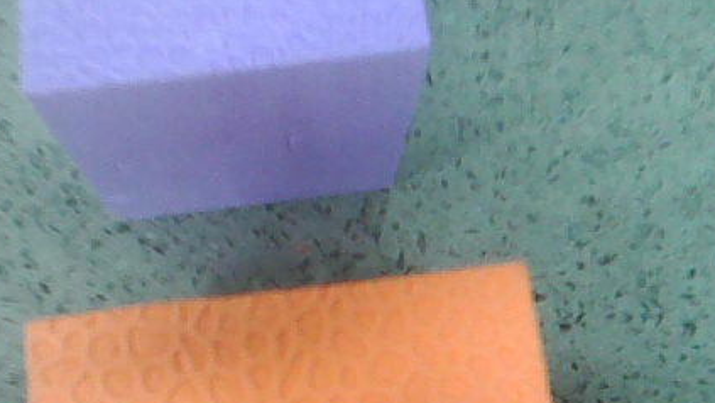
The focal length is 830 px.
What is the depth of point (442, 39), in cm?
18.9
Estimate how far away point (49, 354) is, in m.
0.10
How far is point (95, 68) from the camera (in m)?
0.12
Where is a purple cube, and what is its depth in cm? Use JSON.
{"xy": [225, 58], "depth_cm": 12.2}
